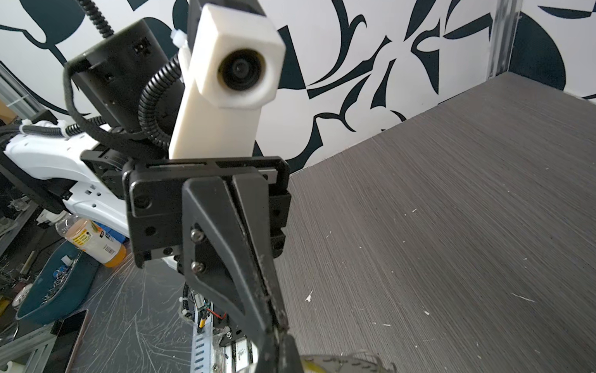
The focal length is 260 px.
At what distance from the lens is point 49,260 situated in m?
0.698

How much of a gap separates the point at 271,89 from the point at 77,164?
11.89 inches

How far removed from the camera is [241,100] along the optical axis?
0.121 meters

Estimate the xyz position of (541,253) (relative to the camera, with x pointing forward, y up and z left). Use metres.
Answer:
(0.387, -0.089, -0.337)

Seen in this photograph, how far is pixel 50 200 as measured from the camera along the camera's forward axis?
36.1cm

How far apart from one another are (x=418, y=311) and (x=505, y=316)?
0.099 meters

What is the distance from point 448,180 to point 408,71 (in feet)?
1.005

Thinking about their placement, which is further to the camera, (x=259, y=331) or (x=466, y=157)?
(x=466, y=157)

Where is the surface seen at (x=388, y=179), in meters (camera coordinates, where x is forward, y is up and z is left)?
(0.570, 0.012, -0.188)

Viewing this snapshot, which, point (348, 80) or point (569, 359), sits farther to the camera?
point (348, 80)

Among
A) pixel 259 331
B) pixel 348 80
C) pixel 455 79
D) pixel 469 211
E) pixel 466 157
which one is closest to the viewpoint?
pixel 259 331

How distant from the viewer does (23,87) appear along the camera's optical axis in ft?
1.614

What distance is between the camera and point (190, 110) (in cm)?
12.7

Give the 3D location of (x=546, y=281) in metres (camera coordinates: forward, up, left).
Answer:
(0.364, -0.117, -0.324)

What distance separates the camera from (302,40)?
58.4cm

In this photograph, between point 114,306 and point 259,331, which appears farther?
point 114,306

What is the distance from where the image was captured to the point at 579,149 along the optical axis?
0.481 meters

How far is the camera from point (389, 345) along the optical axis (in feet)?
1.195

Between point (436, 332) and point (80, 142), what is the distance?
0.510 metres

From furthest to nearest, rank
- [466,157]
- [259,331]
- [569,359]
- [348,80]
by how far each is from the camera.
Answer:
[348,80]
[466,157]
[569,359]
[259,331]

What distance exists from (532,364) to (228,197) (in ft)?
1.307

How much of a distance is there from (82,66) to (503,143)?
2.141 ft

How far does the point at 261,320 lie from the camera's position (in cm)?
10.0
